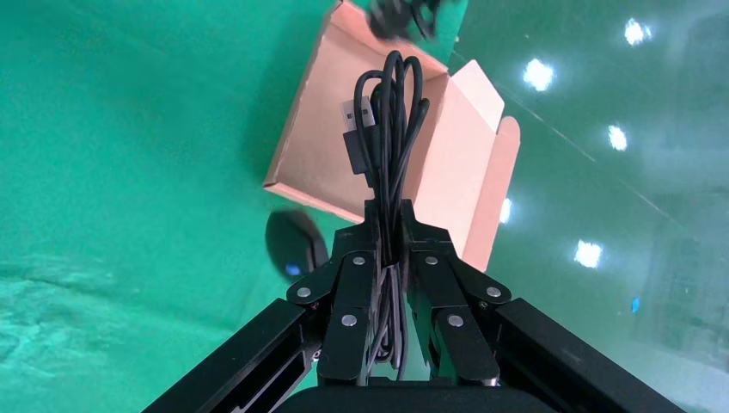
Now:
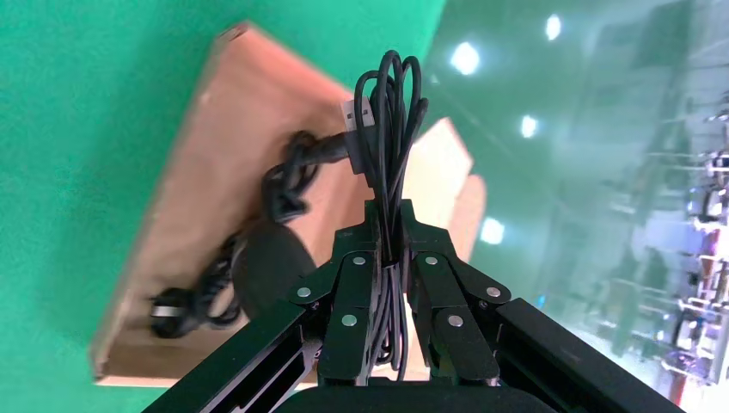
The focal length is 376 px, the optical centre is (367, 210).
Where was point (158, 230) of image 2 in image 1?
[302, 136]
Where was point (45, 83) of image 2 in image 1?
[253, 53]
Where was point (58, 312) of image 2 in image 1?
[254, 176]
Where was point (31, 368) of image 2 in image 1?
[242, 206]
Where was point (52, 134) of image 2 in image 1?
[255, 79]
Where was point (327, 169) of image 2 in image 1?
hidden
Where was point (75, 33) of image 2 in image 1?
[266, 28]
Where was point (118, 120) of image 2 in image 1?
[283, 72]
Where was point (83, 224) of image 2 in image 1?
[267, 129]
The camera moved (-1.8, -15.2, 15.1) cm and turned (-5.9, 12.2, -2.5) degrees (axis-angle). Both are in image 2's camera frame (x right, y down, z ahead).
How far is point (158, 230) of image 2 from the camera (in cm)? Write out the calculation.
In image 1: (302, 136)
Lens distortion: small
With the camera's turn undone = (302, 136) rotated by (5.9, -12.2, 2.5) degrees = (216, 84)
Shift in y = 84 − 230 = -146 px
Pixels from centre = 84 − 210 = -126 px
Depth = (focal length × move down − pixels from centre × move ahead) ÷ shift = (376 × (-15.2) − (-126) × 15.1) ÷ (-146) = (-5715.2 − (-1902.6)) ÷ (-146) = -3812.6 ÷ (-146) = 26.1 cm
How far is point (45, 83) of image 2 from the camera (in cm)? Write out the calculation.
In image 1: (253, 53)
Lens distortion: small
With the camera's turn undone = (253, 53) rotated by (5.9, -12.2, 2.5) degrees = (158, -20)
Shift in x = 158 − 45 = 113 px
Pixels from centre = 158 − 367 = -209 px
Depth = (focal length × move right − pixels from centre × move ahead) ÷ shift = (376 × (-1.8) − (-209) × 15.1) ÷ 113 = (-676.8 − (-3155.9)) ÷ 113 = 2479.1 ÷ 113 = 21.9 cm
